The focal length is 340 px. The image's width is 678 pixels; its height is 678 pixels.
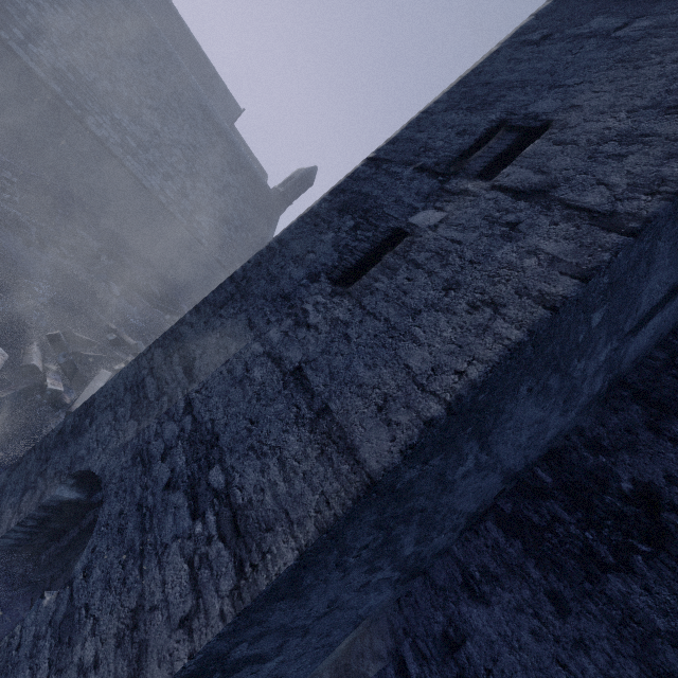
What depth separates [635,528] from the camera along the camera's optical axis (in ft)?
10.4

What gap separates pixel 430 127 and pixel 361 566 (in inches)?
187

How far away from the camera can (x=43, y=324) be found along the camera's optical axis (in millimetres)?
7363

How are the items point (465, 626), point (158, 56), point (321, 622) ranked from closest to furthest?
point (321, 622) → point (465, 626) → point (158, 56)

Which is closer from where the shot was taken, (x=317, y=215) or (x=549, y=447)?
(x=549, y=447)

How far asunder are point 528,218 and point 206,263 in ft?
68.5

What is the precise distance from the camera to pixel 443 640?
3.35 m

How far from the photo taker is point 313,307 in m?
3.28

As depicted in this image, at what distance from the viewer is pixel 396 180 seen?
3.88 meters

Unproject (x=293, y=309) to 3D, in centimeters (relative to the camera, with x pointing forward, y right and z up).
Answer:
(340, -45, 29)

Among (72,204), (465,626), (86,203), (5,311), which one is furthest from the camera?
(86,203)

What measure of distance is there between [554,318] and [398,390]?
1.09 m

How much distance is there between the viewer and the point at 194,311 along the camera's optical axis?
4355 mm

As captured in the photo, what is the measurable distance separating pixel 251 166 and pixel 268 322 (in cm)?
2548

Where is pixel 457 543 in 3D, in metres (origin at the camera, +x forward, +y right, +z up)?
(3.74, 1.30, -2.26)

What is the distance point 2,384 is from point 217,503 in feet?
18.6

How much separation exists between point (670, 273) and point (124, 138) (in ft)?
69.4

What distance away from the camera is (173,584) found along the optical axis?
7.55 ft

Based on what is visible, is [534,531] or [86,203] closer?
[534,531]

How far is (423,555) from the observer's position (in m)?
3.36

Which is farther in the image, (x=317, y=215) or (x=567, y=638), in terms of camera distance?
(x=317, y=215)

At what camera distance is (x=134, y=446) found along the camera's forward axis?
3359mm

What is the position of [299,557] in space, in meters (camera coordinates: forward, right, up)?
(2.03, -0.24, -1.31)
